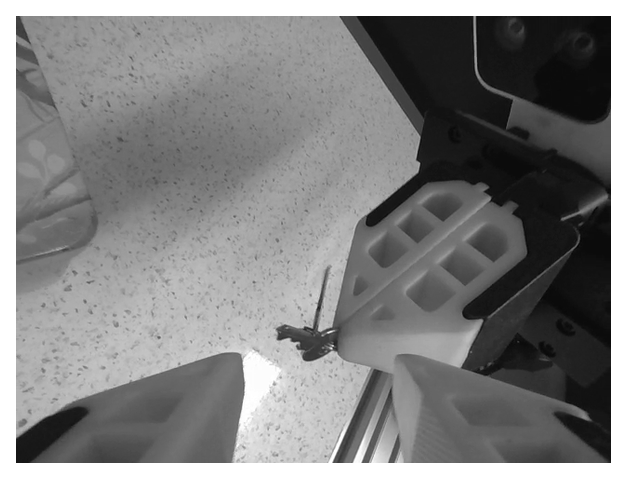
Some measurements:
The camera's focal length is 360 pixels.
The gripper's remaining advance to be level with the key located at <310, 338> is 16 millimetres.
